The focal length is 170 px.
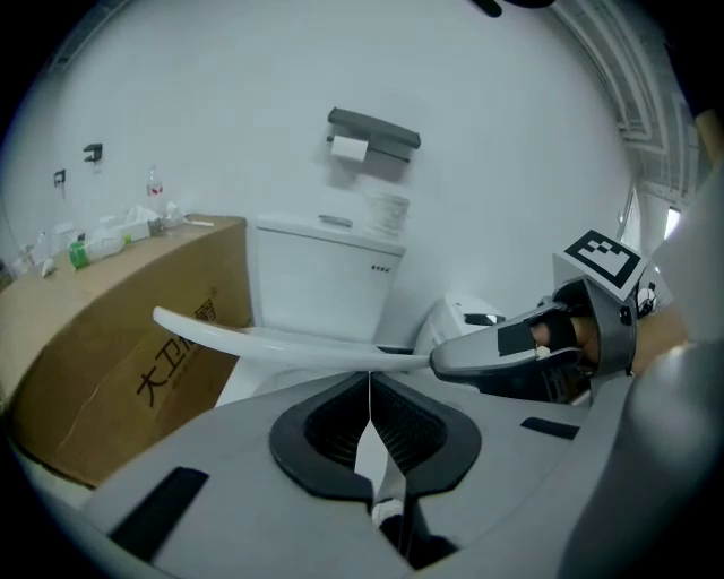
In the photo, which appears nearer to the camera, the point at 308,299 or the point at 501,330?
the point at 501,330

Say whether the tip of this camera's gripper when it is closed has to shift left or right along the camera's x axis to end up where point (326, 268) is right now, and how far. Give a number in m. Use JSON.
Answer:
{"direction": "left", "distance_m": 0.102}

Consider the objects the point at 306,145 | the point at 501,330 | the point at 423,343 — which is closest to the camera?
the point at 501,330

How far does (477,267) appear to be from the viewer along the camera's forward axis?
0.730 metres

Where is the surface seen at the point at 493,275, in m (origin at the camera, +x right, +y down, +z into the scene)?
(0.650, -0.068, 0.757)

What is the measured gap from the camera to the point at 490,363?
0.090m

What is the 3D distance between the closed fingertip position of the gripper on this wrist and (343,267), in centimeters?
30.8

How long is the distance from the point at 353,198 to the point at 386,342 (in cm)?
72.1

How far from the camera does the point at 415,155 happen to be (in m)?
0.497

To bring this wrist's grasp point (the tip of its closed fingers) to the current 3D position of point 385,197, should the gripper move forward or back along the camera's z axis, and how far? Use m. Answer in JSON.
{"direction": "forward", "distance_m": 0.229}

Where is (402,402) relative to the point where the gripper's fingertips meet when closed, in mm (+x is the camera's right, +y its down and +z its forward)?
(9, 1, -37)

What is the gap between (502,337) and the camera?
9.2cm

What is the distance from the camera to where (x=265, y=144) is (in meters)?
0.434

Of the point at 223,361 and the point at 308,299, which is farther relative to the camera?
the point at 223,361

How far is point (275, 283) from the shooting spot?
40.1 centimetres

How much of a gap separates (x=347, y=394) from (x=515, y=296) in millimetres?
1182

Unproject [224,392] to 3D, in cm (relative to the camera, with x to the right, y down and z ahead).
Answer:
(-29.3, 21.6, 26.0)

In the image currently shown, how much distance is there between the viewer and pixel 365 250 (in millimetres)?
377

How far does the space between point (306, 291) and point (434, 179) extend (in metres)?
0.589

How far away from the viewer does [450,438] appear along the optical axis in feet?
0.137

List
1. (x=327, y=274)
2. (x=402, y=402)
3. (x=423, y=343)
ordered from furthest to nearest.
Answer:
(x=423, y=343) → (x=327, y=274) → (x=402, y=402)

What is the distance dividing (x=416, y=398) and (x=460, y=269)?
31.09 inches

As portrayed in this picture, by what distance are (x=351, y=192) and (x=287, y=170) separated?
0.783 feet

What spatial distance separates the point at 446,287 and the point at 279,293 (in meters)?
0.697

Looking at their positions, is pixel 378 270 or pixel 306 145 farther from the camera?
pixel 306 145

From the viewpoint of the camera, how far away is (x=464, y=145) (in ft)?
1.540

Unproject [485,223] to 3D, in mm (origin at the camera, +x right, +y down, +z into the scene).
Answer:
(518, -285, 631)
